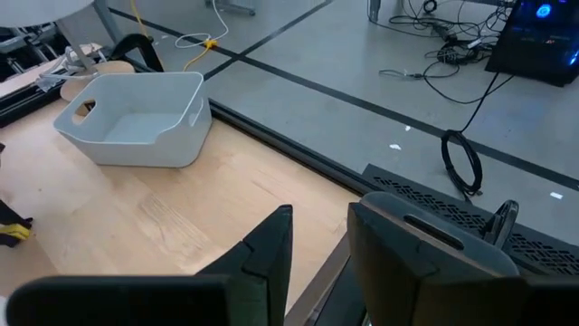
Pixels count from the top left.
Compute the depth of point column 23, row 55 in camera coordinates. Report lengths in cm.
Around 172.2 cm.
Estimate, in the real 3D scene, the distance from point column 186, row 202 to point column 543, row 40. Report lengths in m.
approx 2.183 m
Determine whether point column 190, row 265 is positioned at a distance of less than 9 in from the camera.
Nope.
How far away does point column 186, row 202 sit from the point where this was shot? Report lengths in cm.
Close to 39.9 cm.
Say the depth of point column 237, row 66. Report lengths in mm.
It's roughly 2250 mm from the lens.
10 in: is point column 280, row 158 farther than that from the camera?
Yep.
